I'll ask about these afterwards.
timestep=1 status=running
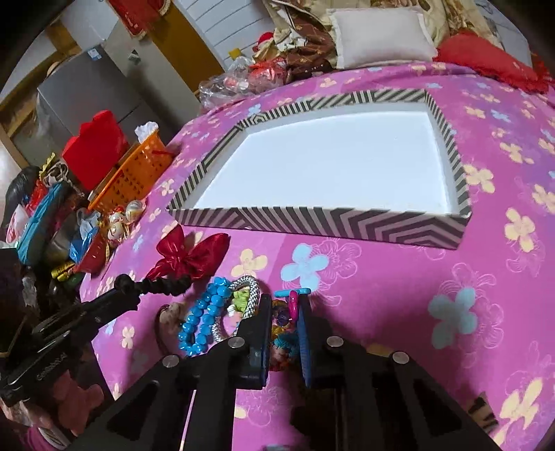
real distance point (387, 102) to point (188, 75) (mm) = 1416
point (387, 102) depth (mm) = 218
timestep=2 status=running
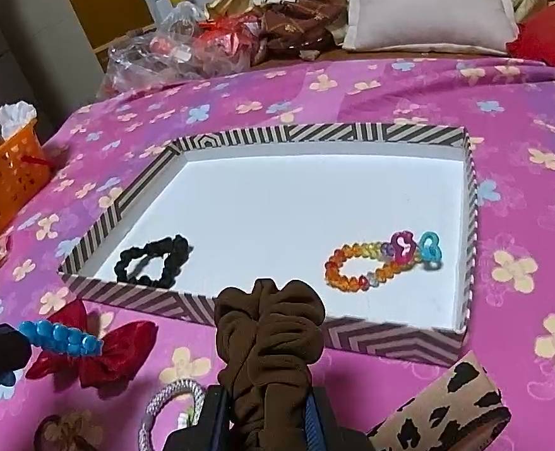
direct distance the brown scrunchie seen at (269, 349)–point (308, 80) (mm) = 562
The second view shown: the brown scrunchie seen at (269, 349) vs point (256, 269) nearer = brown scrunchie seen at (269, 349)
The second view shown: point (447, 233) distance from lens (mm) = 276
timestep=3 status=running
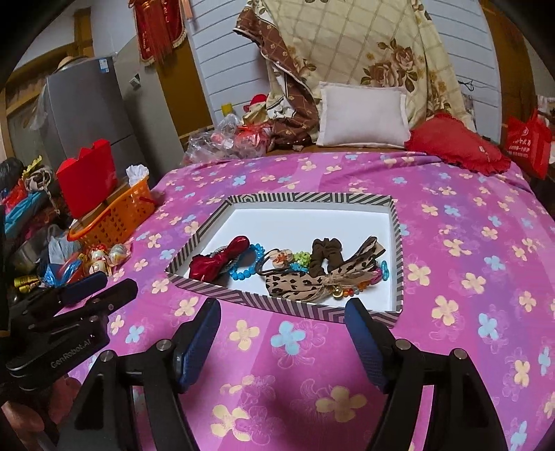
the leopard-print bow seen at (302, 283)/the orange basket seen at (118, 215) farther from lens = orange basket
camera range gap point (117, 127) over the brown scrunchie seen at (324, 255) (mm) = 655
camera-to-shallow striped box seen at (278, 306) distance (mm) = 233
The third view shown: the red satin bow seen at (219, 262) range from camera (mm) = 295
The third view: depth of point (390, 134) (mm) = 686
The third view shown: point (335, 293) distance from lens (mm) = 235
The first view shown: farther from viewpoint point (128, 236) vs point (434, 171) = point (128, 236)
